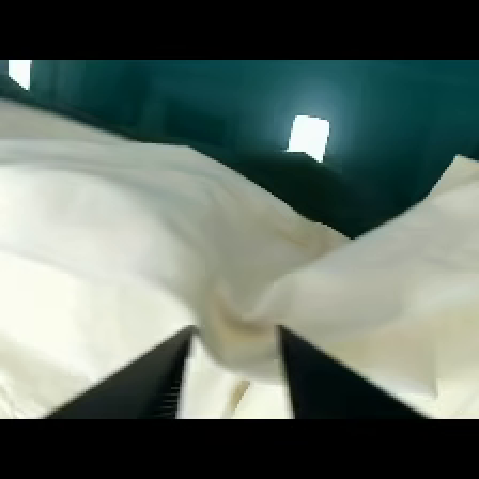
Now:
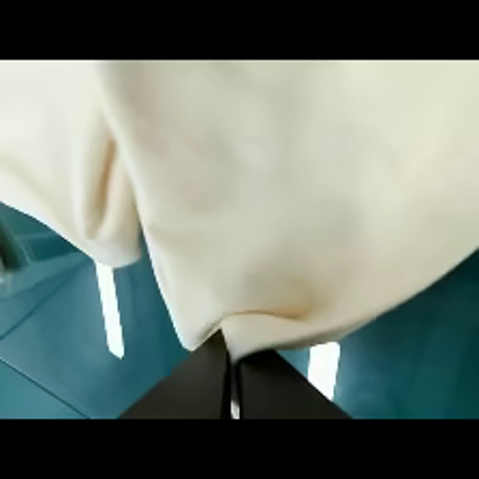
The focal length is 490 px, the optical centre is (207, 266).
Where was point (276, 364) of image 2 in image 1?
on the gripper
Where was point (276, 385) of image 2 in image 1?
on the gripper
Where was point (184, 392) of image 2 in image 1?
on the gripper
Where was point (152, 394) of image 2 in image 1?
on the gripper
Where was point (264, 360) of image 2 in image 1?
on the gripper
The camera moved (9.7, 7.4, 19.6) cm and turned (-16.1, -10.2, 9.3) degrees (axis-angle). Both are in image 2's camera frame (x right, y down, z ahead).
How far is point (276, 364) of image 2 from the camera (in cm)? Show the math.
Match in image 1: it moves with the camera, so can't triangulate
Depth by eye ≈ 13.0 cm
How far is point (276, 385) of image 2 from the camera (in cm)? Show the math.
Match in image 1: it moves with the camera, so can't triangulate
Depth by eye ≈ 11.8 cm
